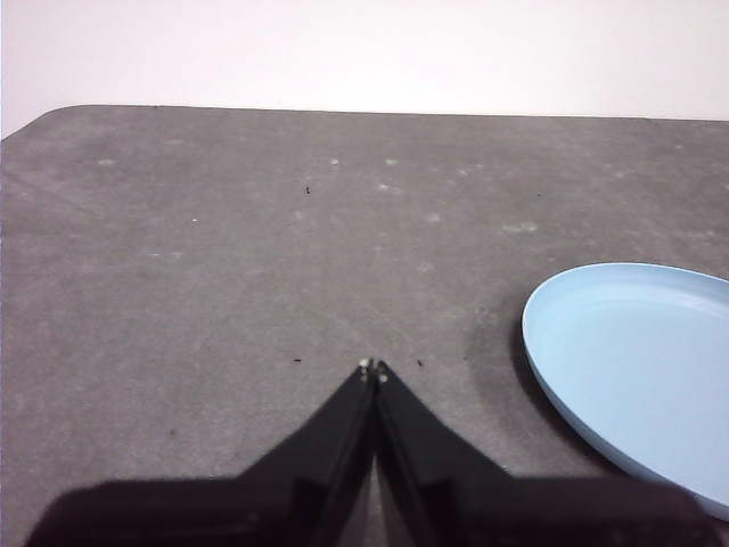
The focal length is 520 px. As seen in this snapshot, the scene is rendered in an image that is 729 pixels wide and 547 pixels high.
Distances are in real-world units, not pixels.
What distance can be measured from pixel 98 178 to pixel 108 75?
0.273 m

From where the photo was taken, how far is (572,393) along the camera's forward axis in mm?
286

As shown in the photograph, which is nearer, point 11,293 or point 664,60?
point 11,293

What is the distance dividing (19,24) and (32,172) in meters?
0.287

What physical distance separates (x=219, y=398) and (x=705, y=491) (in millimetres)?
240

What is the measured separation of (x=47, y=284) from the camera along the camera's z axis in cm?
35.2

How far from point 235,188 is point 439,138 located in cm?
28.9

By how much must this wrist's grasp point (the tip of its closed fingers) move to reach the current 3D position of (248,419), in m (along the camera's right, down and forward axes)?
(-0.063, 0.047, 0.131)

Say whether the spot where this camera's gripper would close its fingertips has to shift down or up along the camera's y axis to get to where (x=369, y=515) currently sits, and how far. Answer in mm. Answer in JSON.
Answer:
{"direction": "down", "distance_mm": 78}

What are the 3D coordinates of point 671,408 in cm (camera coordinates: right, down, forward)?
(16.1, 7.3, 28.1)

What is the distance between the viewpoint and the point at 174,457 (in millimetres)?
243

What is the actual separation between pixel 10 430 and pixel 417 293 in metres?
0.246

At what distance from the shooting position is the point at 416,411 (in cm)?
10.1

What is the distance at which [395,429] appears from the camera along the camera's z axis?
0.308ft

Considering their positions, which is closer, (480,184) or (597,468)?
(597,468)

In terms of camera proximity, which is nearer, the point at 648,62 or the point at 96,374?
the point at 96,374

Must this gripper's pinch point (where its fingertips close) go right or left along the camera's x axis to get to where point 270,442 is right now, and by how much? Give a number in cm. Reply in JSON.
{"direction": "left", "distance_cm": 5.0}

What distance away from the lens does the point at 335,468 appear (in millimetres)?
80

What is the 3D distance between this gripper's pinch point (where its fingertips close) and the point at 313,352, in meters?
0.181

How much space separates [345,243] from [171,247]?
13.6 centimetres

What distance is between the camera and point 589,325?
1.111 ft

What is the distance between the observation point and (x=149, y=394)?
27.4cm

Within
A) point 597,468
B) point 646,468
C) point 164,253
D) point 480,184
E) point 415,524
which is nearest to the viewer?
point 415,524

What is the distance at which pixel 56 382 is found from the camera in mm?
278

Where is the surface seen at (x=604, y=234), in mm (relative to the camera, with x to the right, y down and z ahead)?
(207, -36, 465)

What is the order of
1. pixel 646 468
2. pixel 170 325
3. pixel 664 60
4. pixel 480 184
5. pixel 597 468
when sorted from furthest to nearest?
pixel 664 60 > pixel 480 184 > pixel 170 325 > pixel 597 468 > pixel 646 468

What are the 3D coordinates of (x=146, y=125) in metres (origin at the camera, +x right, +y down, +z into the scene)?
(-0.281, -0.184, 0.645)
